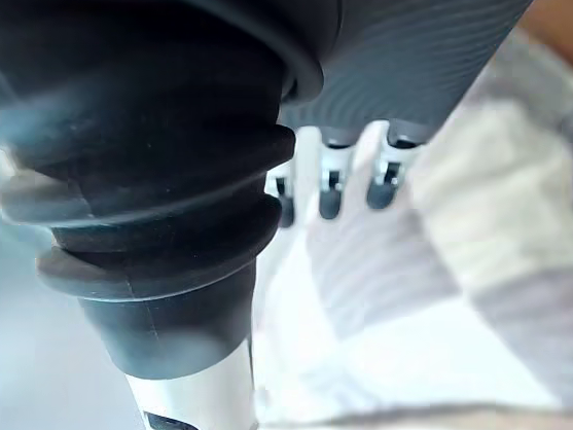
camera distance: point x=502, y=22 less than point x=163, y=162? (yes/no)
no
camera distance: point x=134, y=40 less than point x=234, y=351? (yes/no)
yes
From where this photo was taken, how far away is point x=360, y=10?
Point x=360, y=10 lies at roughly 64 mm from the camera.
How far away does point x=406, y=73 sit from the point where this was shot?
The distance between the lens and point x=406, y=73 is 83 mm.
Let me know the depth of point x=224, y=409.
The z-distance from the camera to point x=224, y=409 is 82 mm.
